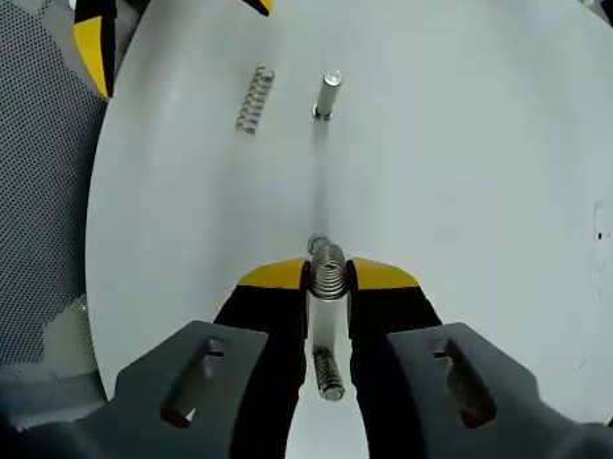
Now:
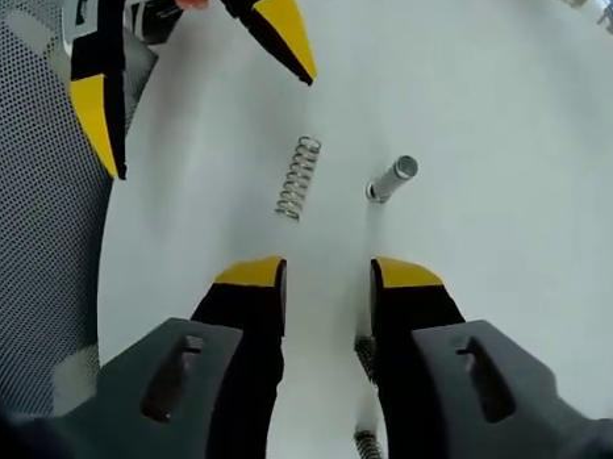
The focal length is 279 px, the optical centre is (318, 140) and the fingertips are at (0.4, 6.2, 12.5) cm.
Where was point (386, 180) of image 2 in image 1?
[324, 97]
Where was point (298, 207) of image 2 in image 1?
[254, 123]
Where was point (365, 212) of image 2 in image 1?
[310, 128]
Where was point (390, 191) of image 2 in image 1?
[330, 107]
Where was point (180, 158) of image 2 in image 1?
[161, 92]
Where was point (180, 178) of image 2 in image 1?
[160, 107]
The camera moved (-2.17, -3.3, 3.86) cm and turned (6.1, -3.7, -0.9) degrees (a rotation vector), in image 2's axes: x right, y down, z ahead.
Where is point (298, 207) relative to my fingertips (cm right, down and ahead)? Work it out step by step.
Same point in image 1: (254, 123)
Lens distortion: small
With the camera's turn undone = (254, 123) rotated by (-6.1, 3.7, 0.9) degrees = (273, 152)
Parallax in y = 152 - 207 = -55 px
Pixels from centre = 152 - 140 = 12 px
Depth = (focal length * move down - pixels from centre * move ahead) / parallax = (279 * (-3.3) - 12 * 3.86) / (-55) = (-920.7 - 46.32) / (-55) = -967.02 / (-55) = 17.6 cm
Right of the camera = (x - centre x) * depth / focal length = (298 - 318) * 17.6 / 279 = -1.3 cm
Down from the camera = (y - centre y) * depth / focal length = (207 - 140) * 17.6 / 279 = 4.2 cm
Offset = (right, down, depth) - fingertips = (-1.3, 4.2, 17.6) - (0.4, 6.2, 12.5) = (-1.7, -2.0, 5.1) cm
Between the fingers? no
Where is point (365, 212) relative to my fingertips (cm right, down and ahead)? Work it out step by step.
Same point in image 1: (310, 128)
Lens distortion: small
With the camera's turn undone = (310, 128) rotated by (-6.1, 3.7, 0.9) degrees = (328, 158)
Parallax in y = 158 - 212 = -54 px
Pixels from centre = 158 - 140 = 18 px
Depth = (focal length * move down - pixels from centre * move ahead) / parallax = (279 * (-3.3) - 18 * 3.86) / (-54) = (-920.7 - 69.48) / (-54) = -990.18 / (-54) = 18.3 cm
Right of the camera ≈ 3.1 cm
Down from the camera ≈ 4.9 cm
Offset = (right, down, depth) - fingertips = (3.1, 4.9, 18.3) - (0.4, 6.2, 12.5) = (2.7, -1.3, 5.8) cm
Between the fingers? no
